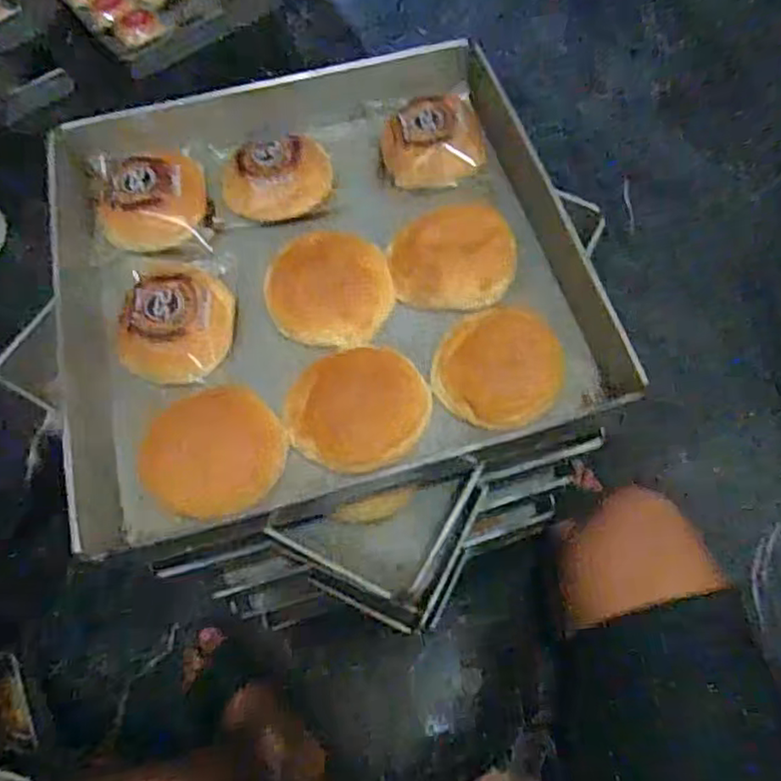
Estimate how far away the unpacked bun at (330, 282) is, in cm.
55.7
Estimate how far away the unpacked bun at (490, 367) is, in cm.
51.9
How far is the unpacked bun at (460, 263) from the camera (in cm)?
57.0
